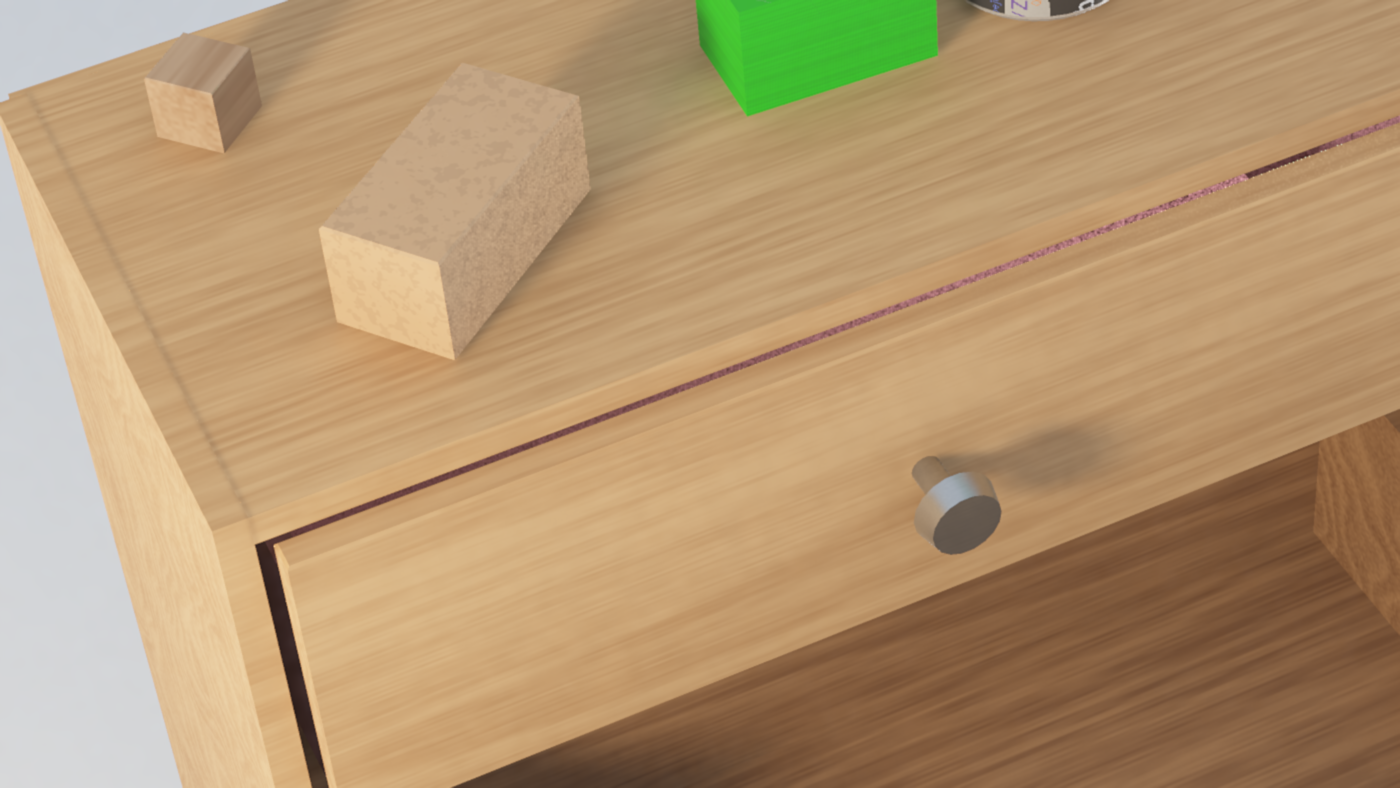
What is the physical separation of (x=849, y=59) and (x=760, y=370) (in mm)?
122

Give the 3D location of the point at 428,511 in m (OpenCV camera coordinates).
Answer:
(-0.079, 0.034, 1.034)

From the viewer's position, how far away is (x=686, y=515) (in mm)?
1080

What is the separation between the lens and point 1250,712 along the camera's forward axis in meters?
1.28

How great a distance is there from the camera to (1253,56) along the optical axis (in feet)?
3.72

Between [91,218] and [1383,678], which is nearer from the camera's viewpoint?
[91,218]

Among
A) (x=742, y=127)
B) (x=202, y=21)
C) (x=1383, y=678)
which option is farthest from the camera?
(x=202, y=21)

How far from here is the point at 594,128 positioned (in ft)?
3.71

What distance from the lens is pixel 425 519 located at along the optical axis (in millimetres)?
1033

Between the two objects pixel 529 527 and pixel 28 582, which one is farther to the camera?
pixel 28 582

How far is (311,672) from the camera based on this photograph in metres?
1.05

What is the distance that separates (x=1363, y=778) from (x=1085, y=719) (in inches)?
3.98

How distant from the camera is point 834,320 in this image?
1072 mm

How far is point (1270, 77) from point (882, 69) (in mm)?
123

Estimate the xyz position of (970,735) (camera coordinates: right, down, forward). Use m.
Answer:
(0.098, 0.124, 1.286)

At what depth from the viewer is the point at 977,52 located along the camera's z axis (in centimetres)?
114.4

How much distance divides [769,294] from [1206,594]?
32.4cm
